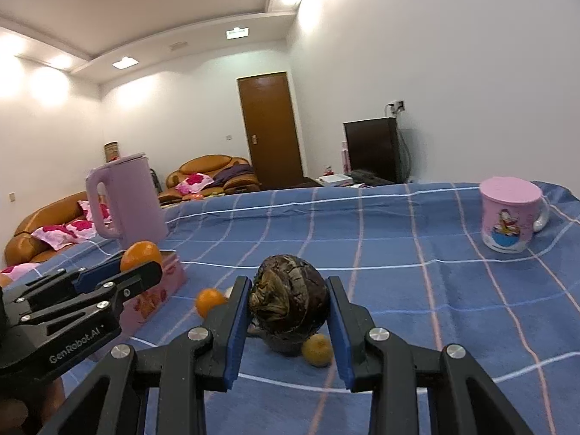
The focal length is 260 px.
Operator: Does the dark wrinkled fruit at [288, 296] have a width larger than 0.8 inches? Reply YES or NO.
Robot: YES
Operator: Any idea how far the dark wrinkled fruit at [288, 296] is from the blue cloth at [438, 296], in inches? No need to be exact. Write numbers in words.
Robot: eight inches
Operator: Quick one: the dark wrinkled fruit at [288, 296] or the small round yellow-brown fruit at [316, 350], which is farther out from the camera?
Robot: the small round yellow-brown fruit
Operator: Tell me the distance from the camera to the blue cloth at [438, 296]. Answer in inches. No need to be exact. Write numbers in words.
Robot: nine inches
